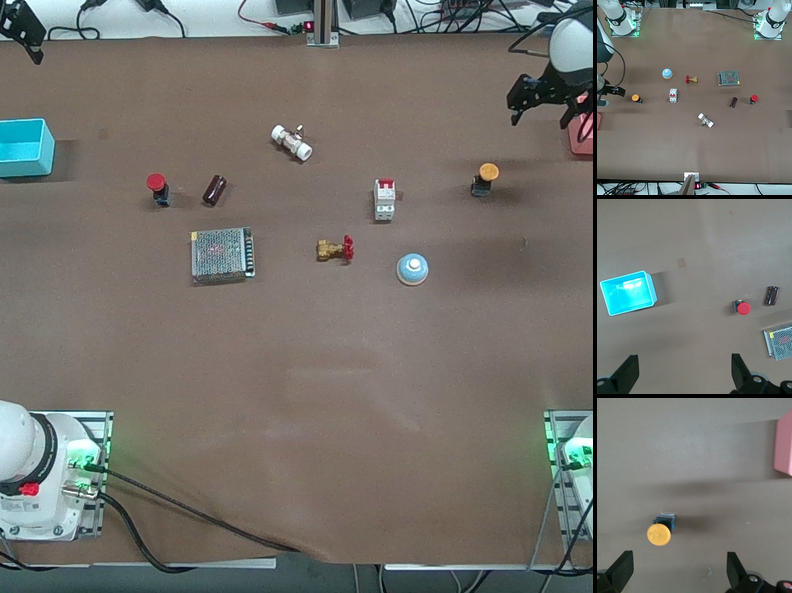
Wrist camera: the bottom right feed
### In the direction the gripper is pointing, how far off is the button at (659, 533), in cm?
10.4 cm

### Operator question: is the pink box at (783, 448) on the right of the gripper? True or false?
true

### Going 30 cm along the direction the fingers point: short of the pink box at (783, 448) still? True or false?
false

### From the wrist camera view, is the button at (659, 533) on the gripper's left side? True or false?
true

